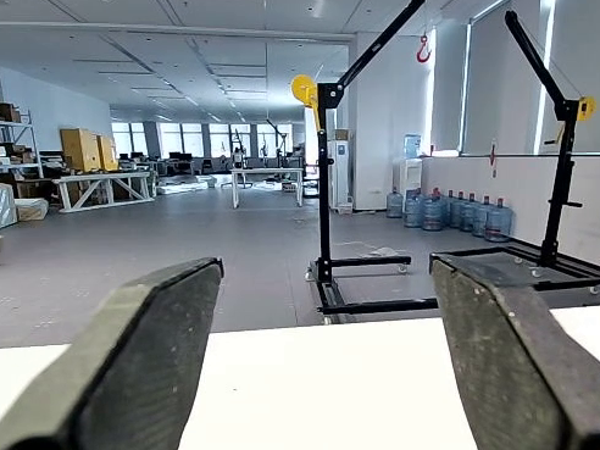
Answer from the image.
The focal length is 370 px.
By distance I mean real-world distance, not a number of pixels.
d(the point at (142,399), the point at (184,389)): 1.6 cm.
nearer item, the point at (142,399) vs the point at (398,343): The point at (142,399).
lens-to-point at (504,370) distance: 6.3 cm.
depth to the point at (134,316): 6.6 cm.
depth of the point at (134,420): 6.2 cm.
